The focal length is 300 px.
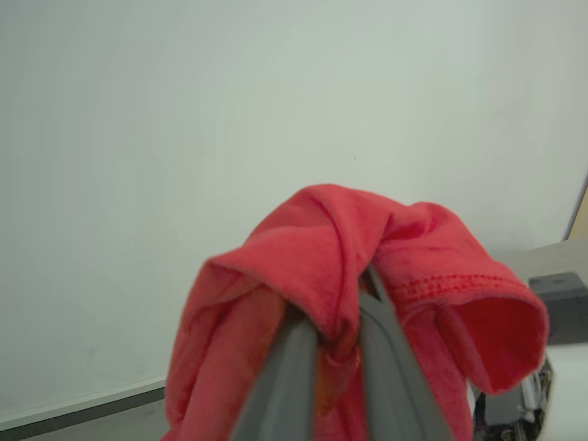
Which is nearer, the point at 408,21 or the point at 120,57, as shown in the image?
the point at 120,57

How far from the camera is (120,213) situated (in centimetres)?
59.3

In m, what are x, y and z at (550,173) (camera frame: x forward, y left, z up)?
(1.167, -1.115, 0.209)

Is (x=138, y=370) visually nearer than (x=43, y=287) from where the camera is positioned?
No

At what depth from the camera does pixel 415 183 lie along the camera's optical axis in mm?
867

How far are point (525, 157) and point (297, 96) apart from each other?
0.97m

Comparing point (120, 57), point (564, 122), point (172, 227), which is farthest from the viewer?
point (564, 122)

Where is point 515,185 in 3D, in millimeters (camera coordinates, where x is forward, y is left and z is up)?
(1077, -868, 139)

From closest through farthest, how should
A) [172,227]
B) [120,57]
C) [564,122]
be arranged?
[120,57]
[172,227]
[564,122]

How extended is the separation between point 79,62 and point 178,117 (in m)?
0.16

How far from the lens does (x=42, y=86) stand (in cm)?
50.2

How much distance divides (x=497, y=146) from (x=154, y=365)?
1.21 meters

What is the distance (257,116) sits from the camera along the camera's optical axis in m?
0.64

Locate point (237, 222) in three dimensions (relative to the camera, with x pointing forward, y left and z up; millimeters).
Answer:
(689, 123, -4)

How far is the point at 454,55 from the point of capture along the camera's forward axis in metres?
0.79

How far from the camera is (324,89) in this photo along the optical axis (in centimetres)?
68.1

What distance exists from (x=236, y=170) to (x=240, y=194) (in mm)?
52

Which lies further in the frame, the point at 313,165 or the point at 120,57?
the point at 313,165

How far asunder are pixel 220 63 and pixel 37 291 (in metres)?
0.54

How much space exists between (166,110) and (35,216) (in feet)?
0.93

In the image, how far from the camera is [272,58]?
623mm

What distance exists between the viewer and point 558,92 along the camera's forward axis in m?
1.02

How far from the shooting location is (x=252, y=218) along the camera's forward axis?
0.70 m
